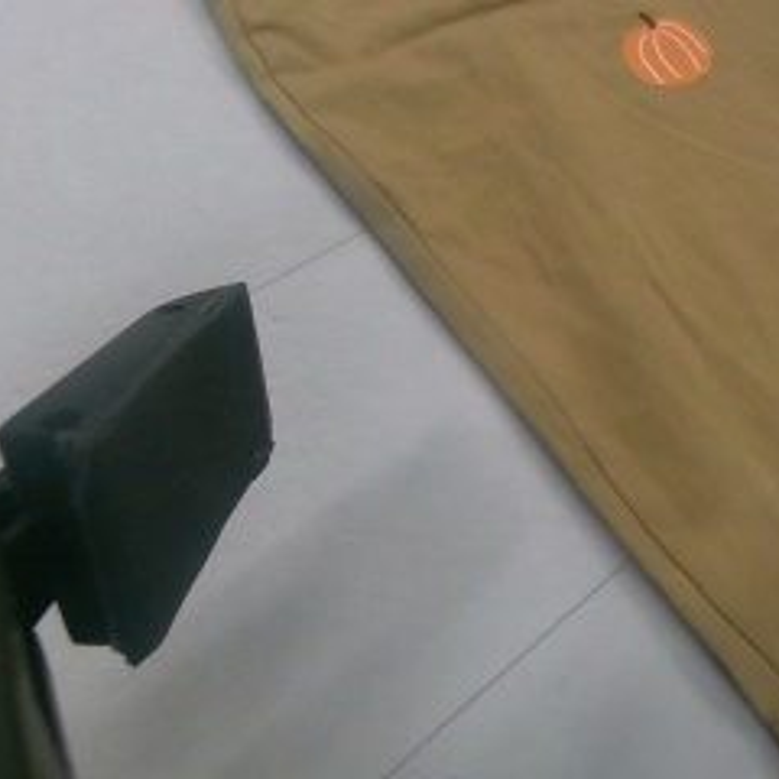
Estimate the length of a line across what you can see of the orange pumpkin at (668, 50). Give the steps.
True span ≈ 2.6 cm
Endpoints: (624, 50), (712, 50)
Span in the image = 712 - 624 = 88 px
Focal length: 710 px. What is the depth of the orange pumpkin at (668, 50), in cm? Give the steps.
Distance = focal length · true span / span in the image = 710 · 2.6 / 88 = 21.0 cm
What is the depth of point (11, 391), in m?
0.137
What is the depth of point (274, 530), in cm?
13.1
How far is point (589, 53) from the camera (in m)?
0.195
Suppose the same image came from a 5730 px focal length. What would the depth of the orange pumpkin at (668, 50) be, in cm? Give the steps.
Distance = focal length · true span / span in the image = 5730 · 2.6 / 88 = 169.3 cm
